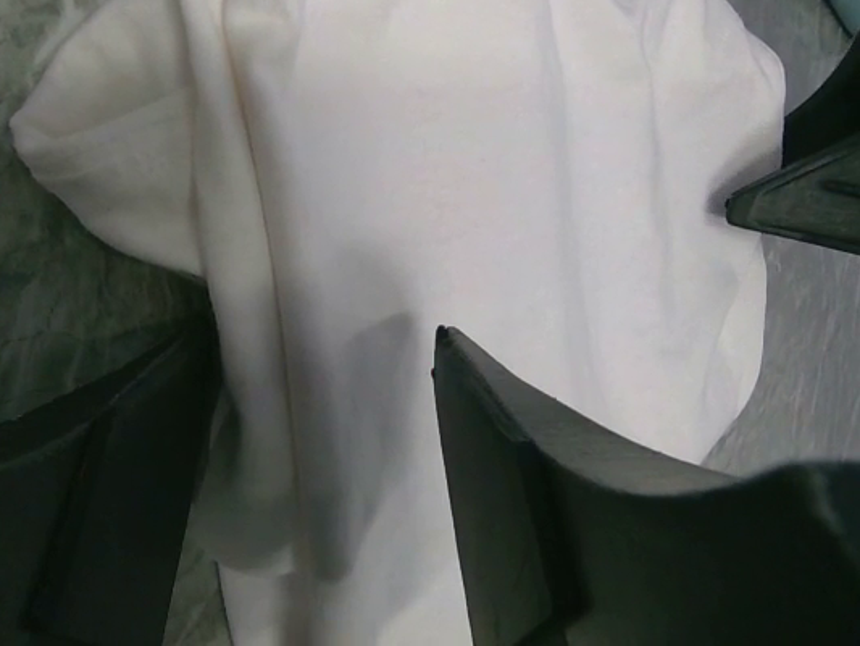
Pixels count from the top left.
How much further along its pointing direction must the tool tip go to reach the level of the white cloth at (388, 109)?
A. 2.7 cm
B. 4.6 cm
B
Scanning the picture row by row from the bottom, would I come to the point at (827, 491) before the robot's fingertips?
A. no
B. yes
B
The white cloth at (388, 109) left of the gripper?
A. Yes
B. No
B
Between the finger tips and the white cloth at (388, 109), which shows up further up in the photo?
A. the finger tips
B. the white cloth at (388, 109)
B
